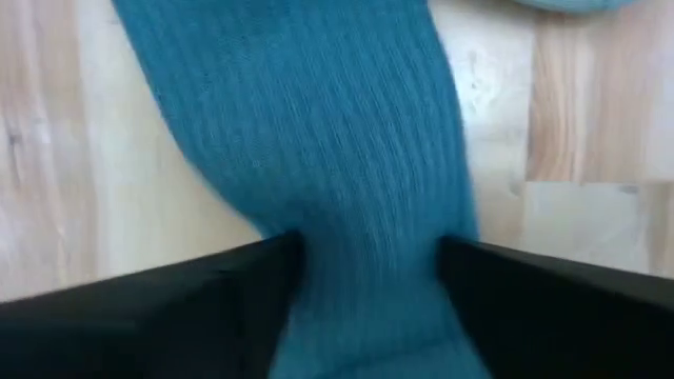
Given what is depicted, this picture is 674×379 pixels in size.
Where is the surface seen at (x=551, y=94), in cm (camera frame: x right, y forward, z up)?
(5.5, 8.7, 2.5)

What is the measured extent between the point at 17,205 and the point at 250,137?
7.0cm

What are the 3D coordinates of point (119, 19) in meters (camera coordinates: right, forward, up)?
(-0.056, 0.088, 0.044)

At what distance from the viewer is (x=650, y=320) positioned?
45 millimetres

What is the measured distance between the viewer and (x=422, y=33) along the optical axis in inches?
3.41

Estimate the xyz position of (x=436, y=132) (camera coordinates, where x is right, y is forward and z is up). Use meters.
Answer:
(0.026, 0.090, 0.016)

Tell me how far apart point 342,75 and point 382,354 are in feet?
0.263

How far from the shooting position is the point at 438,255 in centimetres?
9.7

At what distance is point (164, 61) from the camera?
89 millimetres

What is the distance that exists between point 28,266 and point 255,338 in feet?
0.270

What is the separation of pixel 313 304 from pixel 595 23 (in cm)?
10.5

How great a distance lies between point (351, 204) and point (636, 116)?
77mm

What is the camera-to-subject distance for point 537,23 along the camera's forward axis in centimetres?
8.5

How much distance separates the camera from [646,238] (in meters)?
0.094

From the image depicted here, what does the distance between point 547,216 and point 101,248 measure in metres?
0.126

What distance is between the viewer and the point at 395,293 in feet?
0.322

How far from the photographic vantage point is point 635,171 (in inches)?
3.57

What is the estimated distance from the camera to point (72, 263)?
3.94 inches
